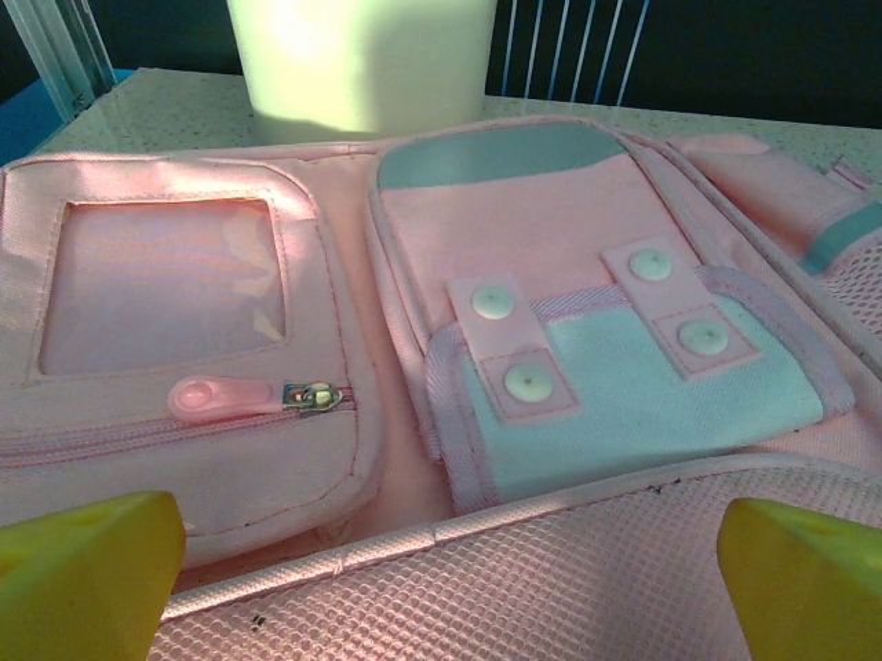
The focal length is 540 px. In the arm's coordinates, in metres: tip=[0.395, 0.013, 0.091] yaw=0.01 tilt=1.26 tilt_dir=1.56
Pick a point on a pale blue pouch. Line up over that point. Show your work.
Pale blue pouch: pixel (634, 400)
Going straight down, the gripper lands at: (440, 578)
Offset right in the image ≈ 0.055 m
Offset up in the image ≈ 0.053 m
Image right, in the arm's axes = (cos(yaw), sin(yaw)) = (cos(0.01), sin(0.01)) = (1.000, 0.010)
Image up, in the arm's axes = (-sin(yaw), cos(yaw)) = (-0.010, 1.000)
Move = offset right × image right + offset up × image up = 0.055 × (1.000, 0.010) + 0.053 × (-0.010, 1.000) = (0.054, 0.054) m
Goal = tip + move = (0.395, 0.013) + (0.054, 0.054) = (0.449, 0.067) m
Length of the move = √(0.054² + 0.054²) = 0.076 m
Lined up to begin with (within 0.02 m)? 0.076 ≥ 0.02, so no
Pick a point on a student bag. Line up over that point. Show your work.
Student bag: pixel (414, 413)
Going straight down, the gripper lands at: (440, 578)
Offset right in the image ≈ -0.007 m
Offset up in the image ≈ 0.055 m
Image right, in the arm's axes = (cos(yaw), sin(yaw)) = (cos(0.01), sin(0.01)) = (1.000, 0.010)
Image up, in the arm's axes = (-sin(yaw), cos(yaw)) = (-0.010, 1.000)
Move = offset right × image right + offset up × image up = -0.007 × (1.000, 0.010) + 0.055 × (-0.010, 1.000) = (-0.008, 0.055) m
Goal = tip + move = (0.395, 0.013) + (-0.008, 0.055) = (0.387, 0.068) m
Length of the move = √((-0.008)² + 0.055²) = 0.056 m
Lined up to begin with (within 0.02 m)? 0.056 ≥ 0.02, so no
